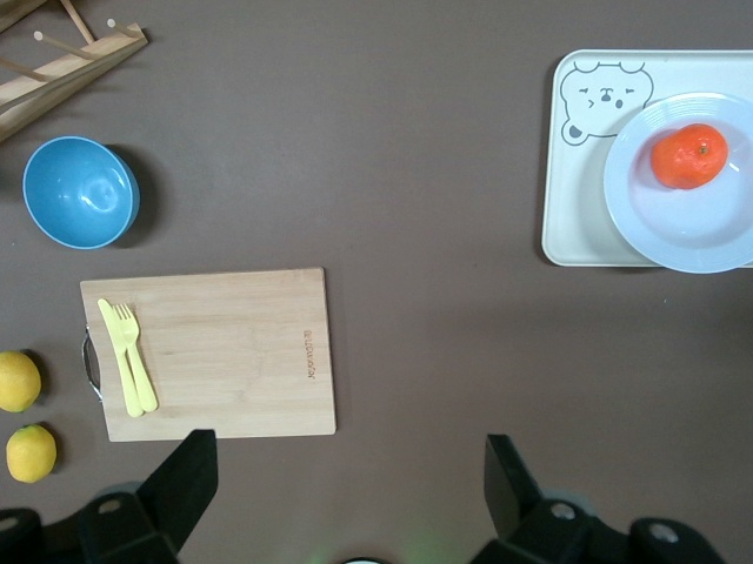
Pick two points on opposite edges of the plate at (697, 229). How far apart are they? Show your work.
True size ≈ 21.9 cm
Edge pixels: (678, 95), (678, 269)
Apparent size = 269 − 95 = 174 px
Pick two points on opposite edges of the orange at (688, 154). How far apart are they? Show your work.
True size ≈ 7.1 cm
Edge pixels: (676, 131), (703, 183)
Apparent size = √((703 − 676)² + (183 − 131)²) = 59 px
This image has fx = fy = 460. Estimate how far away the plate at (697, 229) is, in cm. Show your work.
Distance from the camera = focal length × true size / apparent size = 460 × 21.9 / 174 = 57.9 cm
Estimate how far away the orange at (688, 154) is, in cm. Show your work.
Distance from the camera = focal length × true size / apparent size = 460 × 7.1 / 59 = 55.4 cm
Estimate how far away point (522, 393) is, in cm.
64.4
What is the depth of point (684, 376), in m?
0.635
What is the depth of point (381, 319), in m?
0.628
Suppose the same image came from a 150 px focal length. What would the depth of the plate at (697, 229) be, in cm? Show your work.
Distance from the camera = focal length × true size / apparent size = 150 × 21.9 / 174 = 18.9 cm
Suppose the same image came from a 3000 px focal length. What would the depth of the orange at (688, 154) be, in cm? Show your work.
Distance from the camera = focal length × true size / apparent size = 3000 × 7.1 / 59 = 361.0 cm
